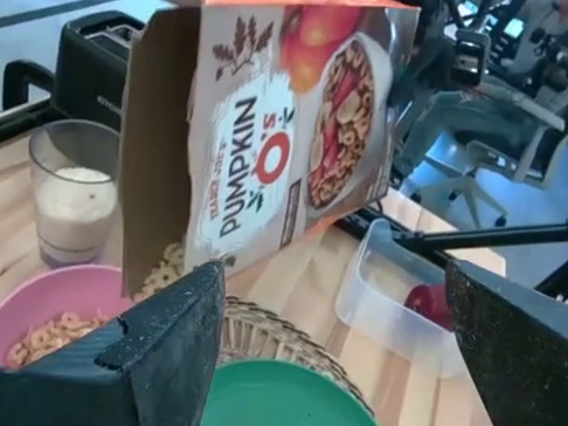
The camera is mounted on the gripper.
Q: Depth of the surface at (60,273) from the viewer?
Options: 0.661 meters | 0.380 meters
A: 0.380 meters
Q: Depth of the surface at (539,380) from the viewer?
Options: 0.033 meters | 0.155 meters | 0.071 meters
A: 0.071 meters
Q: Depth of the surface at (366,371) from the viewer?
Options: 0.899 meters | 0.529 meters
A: 0.529 meters
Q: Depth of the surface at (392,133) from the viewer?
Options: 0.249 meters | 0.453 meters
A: 0.453 meters
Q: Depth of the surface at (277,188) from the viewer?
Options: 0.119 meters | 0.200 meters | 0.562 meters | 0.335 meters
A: 0.335 meters
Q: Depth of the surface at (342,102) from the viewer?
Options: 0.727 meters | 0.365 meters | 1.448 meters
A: 0.365 meters
